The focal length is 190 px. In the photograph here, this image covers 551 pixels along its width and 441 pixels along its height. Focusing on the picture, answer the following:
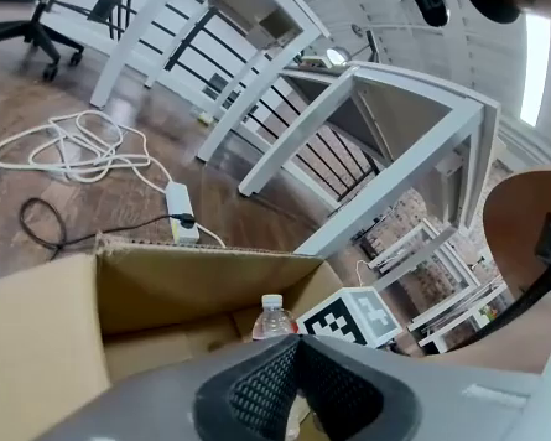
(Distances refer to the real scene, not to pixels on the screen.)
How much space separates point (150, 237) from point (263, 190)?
2.607 ft

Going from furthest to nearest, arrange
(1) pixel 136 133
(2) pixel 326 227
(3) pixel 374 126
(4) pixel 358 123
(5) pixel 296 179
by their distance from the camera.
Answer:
(5) pixel 296 179 > (4) pixel 358 123 > (3) pixel 374 126 > (1) pixel 136 133 > (2) pixel 326 227

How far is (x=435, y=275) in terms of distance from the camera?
1.704 metres

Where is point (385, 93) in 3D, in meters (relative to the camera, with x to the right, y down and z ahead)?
(0.394, -0.489, 0.566)

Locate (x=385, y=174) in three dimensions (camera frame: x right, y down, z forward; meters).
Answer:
(0.242, -0.109, 0.372)

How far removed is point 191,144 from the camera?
0.871 meters

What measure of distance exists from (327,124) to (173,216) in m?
1.817

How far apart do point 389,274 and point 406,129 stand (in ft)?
2.446

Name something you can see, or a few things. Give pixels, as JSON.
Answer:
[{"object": "white cable", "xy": [71, 150]}]

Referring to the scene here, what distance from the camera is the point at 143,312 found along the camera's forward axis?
20.2cm

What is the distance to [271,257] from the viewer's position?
269mm

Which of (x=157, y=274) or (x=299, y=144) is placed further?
(x=299, y=144)

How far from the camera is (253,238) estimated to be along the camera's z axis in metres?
0.671

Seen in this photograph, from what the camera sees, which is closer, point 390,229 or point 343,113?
point 343,113

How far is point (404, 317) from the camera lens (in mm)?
1383

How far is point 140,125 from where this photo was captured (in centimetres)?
66.1

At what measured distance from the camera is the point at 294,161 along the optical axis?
7.510ft

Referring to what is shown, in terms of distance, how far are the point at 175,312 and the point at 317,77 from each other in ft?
4.056
